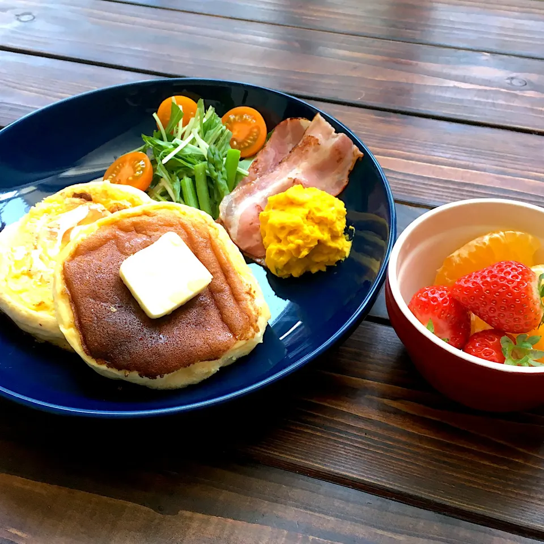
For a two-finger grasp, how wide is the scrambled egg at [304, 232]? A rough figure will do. 0.05 metres.
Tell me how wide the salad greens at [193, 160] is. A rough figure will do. 0.06 metres.
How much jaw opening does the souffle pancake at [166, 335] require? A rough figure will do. 0.10 metres.
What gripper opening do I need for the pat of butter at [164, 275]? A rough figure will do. 0.04 metres.
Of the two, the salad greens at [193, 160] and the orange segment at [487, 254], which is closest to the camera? The orange segment.
